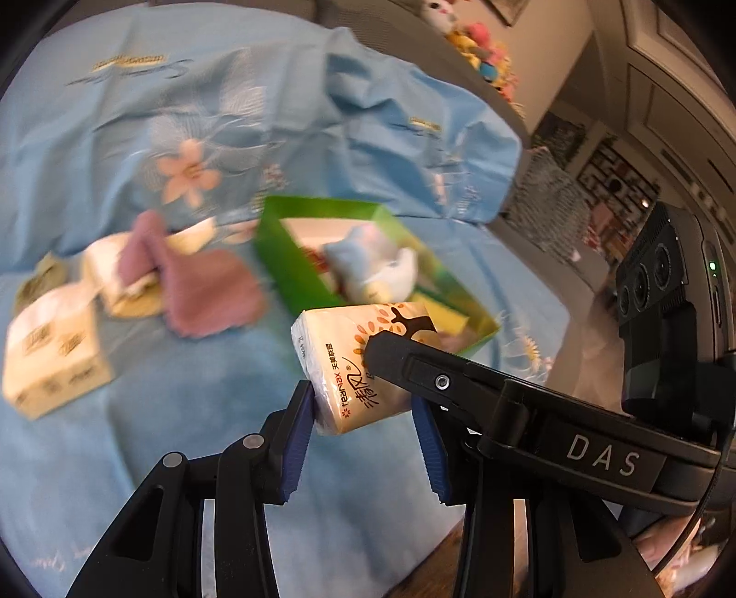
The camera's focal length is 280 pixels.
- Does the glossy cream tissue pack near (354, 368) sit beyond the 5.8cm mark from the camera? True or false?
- true
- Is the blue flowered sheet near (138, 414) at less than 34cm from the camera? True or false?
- true
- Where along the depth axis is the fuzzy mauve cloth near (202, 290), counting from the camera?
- It's about 23.1cm away.
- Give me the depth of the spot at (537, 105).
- Approximately 128.6cm.
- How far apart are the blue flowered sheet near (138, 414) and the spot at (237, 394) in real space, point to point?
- I get 9.9cm.
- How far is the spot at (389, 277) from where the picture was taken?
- The camera is 30.2cm from the spot at (389, 277).
